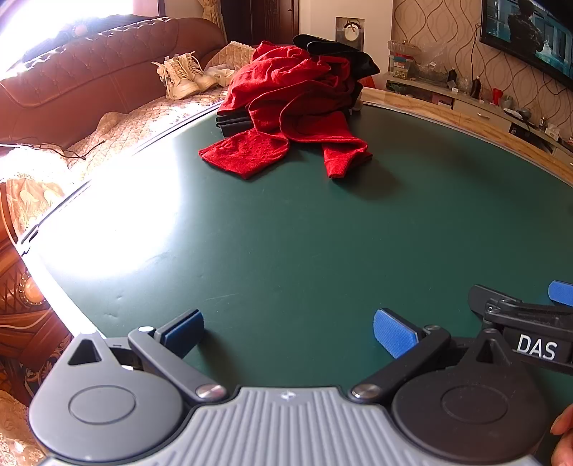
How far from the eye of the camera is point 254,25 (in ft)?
6.84

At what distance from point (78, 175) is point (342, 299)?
76.1cm

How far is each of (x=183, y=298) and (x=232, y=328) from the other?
43 millimetres

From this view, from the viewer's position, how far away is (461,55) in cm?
131.2

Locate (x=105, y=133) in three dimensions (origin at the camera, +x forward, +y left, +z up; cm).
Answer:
(76.0, 69.8, 43.2)

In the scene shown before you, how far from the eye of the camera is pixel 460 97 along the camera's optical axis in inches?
53.72

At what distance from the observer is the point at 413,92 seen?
158.2cm

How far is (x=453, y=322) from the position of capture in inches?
5.64

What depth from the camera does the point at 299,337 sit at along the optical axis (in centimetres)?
14.7

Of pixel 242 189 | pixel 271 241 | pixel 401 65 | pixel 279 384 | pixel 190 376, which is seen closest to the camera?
pixel 190 376

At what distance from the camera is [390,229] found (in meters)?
0.21

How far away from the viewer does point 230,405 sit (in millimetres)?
53

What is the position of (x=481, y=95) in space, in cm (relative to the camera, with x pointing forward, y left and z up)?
(138.4, -145.8, 116.3)

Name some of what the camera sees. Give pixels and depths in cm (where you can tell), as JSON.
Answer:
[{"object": "green table", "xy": [304, 233], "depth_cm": 20.9}, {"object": "sofa", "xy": [89, 72]}]

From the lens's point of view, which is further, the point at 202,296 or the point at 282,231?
the point at 282,231

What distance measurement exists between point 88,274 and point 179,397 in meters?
0.20

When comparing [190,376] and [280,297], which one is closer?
[190,376]

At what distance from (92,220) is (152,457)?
0.29m
